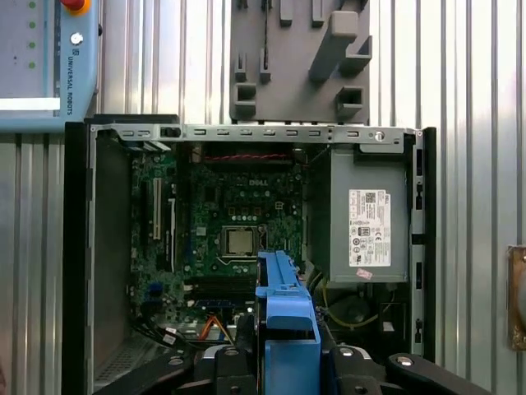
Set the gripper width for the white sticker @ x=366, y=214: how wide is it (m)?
Approximately 0.043 meters

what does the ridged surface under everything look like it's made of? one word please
metal

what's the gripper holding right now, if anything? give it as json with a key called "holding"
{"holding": "a blue plastic part"}

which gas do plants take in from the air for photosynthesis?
carbon dioxide

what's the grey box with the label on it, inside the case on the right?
a power supply

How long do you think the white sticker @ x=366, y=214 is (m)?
Approximately 0.077 meters

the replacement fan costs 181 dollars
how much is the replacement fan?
the replacement fan costs 181 dollars.

